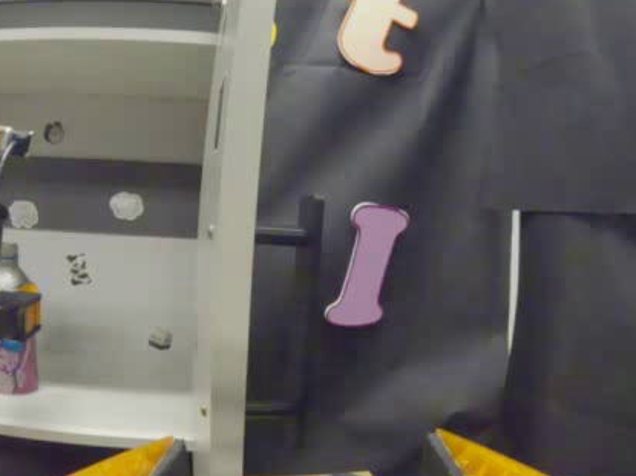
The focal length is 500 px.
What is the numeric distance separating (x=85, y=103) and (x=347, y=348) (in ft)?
2.586

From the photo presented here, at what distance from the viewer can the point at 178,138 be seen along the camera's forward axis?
71.1 centimetres

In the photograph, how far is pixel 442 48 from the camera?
43.40 inches

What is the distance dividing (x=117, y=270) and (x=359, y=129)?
0.625 metres

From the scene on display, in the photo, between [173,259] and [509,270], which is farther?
[509,270]

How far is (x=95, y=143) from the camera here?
67.9 centimetres

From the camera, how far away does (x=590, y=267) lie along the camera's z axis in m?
0.866

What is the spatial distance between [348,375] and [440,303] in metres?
0.289

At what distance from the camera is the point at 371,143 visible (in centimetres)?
106.3

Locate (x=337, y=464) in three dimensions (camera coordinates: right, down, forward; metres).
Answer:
(0.055, 0.641, 1.106)

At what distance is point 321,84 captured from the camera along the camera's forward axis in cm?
102.5

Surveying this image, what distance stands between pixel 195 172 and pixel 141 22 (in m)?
0.293

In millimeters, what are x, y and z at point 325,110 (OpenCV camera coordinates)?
(18, -312, 1030)

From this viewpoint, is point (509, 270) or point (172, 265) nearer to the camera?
point (172, 265)

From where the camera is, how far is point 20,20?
610 millimetres

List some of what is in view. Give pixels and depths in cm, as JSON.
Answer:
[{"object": "bottle", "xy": [19, 372], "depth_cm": 47.8}]

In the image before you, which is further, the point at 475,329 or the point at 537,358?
the point at 475,329

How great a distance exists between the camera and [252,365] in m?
1.014
